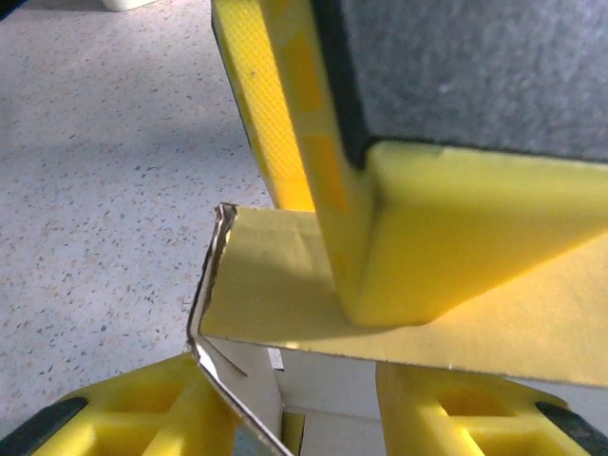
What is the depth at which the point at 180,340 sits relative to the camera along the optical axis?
0.194 m

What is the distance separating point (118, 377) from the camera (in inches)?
2.78

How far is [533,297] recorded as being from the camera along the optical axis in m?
0.062

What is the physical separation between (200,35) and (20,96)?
0.522 feet

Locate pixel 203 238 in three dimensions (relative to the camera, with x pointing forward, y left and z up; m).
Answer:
(0.223, 0.060, -0.007)

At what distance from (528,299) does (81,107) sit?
1.094 feet

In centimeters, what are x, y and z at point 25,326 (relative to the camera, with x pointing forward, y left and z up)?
(20.6, 15.7, -5.6)

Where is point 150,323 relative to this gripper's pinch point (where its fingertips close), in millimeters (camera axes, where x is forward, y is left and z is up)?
(108, 85, -18)

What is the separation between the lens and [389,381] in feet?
0.265

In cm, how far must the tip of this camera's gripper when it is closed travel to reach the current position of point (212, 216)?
15.5

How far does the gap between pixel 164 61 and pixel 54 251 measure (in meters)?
0.179

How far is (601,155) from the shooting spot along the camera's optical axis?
3.2 cm

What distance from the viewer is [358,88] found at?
29mm

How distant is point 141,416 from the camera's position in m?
0.058

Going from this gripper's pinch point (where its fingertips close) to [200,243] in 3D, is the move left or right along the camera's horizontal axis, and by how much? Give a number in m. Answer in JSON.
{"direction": "left", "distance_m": 0.063}

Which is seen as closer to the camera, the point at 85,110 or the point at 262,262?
the point at 262,262

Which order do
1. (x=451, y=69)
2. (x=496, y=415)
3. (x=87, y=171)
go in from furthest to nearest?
(x=87, y=171)
(x=496, y=415)
(x=451, y=69)

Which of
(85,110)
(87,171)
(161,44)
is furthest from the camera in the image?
(161,44)

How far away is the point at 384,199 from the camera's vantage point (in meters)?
0.031

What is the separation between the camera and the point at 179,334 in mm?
196

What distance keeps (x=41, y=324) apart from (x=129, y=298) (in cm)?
5.1

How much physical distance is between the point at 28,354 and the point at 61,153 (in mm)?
146

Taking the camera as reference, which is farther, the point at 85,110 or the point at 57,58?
the point at 57,58

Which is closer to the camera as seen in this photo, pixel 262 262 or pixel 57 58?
pixel 262 262

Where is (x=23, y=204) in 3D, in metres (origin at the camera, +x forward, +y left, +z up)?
(0.249, 0.191, 0.015)

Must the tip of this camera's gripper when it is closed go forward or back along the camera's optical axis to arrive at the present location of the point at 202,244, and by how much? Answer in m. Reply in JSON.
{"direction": "forward", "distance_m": 0.128}

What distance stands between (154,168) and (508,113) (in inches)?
10.07
